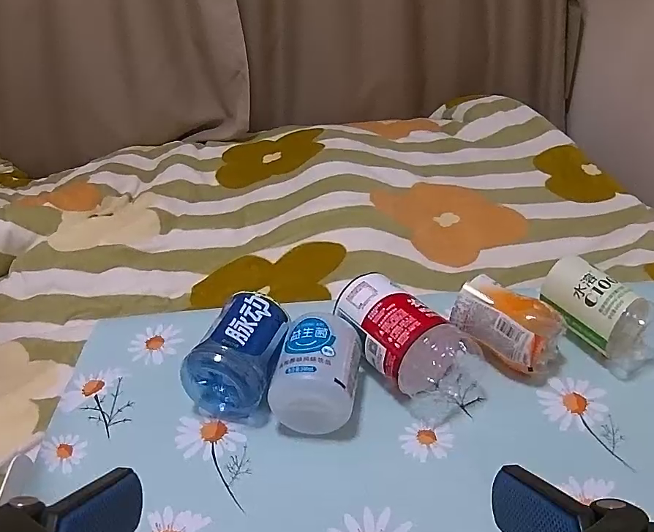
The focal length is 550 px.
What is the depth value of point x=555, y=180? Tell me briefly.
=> Roughly 1.10 m.
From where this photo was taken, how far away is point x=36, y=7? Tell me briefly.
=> Somewhere near 1.24 m.
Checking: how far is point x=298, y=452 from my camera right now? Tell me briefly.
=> Roughly 0.37 m.
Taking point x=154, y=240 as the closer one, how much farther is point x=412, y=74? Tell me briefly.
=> Around 0.53 m, I think.
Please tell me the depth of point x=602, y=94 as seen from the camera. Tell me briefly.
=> Close to 1.30 m.
